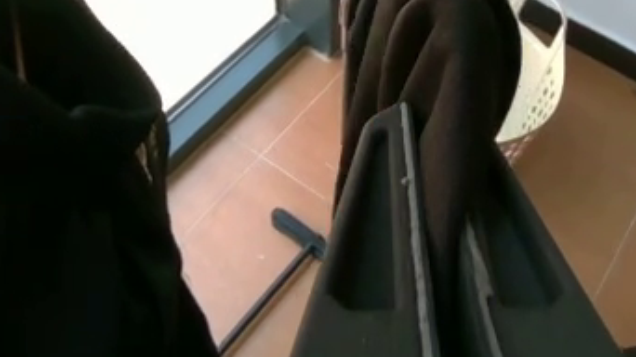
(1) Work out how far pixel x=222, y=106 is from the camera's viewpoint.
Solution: 1.55 m.
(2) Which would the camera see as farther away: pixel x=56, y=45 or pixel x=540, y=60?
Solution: Pixel x=540, y=60.
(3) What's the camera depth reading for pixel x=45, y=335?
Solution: 0.26 m.
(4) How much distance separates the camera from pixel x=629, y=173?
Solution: 1.43 m.
